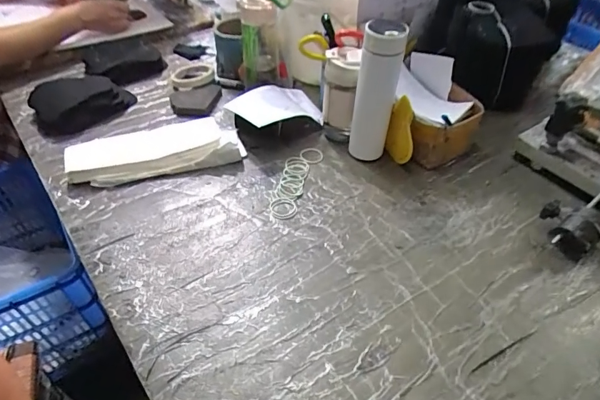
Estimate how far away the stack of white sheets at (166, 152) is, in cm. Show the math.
Opposite edges: (64, 171), (239, 137)
True size ≈ 31.7 cm
Size in pixels = √((239 - 64)² + (171 - 137)²) = 178 px
Focal length ≈ 420 px
Distance = focal length · true size / size in pixels = 420 · 31.7 / 178 = 74.8 cm
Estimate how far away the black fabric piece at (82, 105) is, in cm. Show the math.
Opposite edges: (38, 129), (136, 97)
True size ≈ 20.8 cm
Size in pixels = √((136 - 38)² + (129 - 97)²) = 103 px
Distance = focal length · true size / size in pixels = 420 · 20.8 / 103 = 84.8 cm
